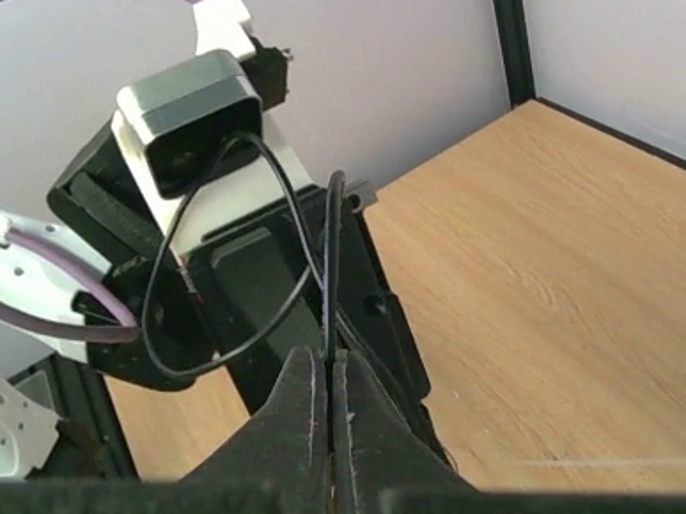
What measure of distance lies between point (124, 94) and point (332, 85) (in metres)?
0.716

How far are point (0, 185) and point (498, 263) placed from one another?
57.7 centimetres

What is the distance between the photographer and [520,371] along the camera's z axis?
67.6 centimetres

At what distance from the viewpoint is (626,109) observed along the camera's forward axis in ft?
2.975

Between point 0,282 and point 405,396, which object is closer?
point 405,396

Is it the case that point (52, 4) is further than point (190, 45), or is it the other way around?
point (190, 45)

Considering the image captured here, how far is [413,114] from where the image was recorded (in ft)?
3.324

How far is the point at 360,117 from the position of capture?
976 millimetres

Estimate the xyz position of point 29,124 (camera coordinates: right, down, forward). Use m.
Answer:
(-0.351, -0.147, 0.785)

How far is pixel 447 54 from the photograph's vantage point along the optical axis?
990 mm

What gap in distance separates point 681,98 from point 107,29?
65.9 centimetres

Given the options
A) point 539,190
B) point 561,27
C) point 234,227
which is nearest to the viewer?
point 234,227

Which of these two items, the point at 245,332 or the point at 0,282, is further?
the point at 0,282

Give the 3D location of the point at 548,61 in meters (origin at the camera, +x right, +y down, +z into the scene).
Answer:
(0.294, -0.280, 0.999)

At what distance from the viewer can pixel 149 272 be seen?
34.8 cm

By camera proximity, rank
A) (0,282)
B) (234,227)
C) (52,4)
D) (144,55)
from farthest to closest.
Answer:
(144,55), (52,4), (0,282), (234,227)

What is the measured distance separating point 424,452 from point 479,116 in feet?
3.373

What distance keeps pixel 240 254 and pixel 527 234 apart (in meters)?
0.619

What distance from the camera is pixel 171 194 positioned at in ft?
0.876

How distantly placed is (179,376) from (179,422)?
1.529 ft

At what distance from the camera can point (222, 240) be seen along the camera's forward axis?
0.258 metres

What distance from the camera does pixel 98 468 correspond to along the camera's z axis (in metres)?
0.628

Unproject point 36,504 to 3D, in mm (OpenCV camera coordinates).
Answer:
(-15, 12, 33)
